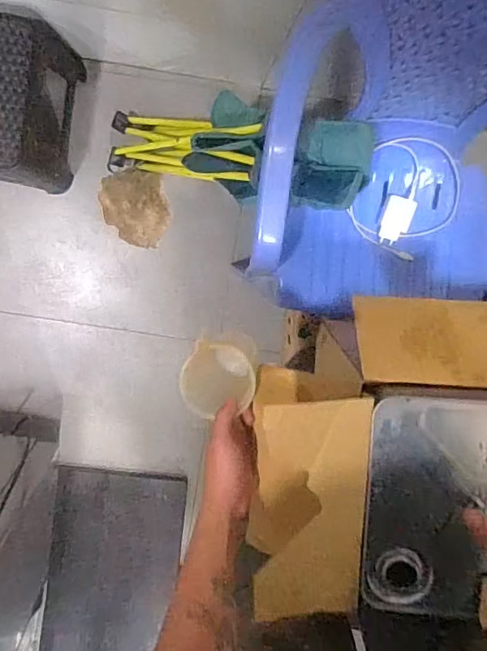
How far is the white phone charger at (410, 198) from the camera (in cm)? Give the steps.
Endpoints: (433, 141), (385, 248)
True size ~ 20.1 cm
Apparent size = sqrt((433 - 385)**2 + (248 - 141)**2) = 117 px
Focal length ~ 490 px
Depth = focal length * true size / apparent size = 490 * 20.1 / 117 = 84.2 cm
